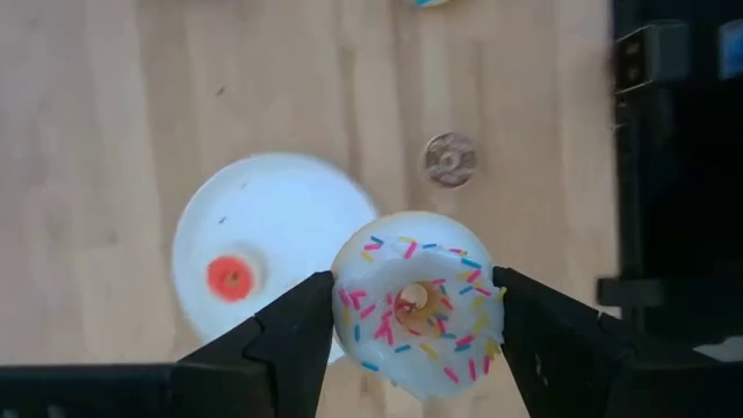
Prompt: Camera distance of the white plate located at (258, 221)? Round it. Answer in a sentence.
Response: The white plate located at (258, 221) sits 34 centimeters from the camera.

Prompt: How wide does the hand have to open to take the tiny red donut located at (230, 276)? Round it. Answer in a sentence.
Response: From the image, the width of the tiny red donut located at (230, 276) is estimated at 4 centimeters.

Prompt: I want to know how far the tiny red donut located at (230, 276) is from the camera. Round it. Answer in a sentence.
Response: The tiny red donut located at (230, 276) is at a depth of 33 centimeters.

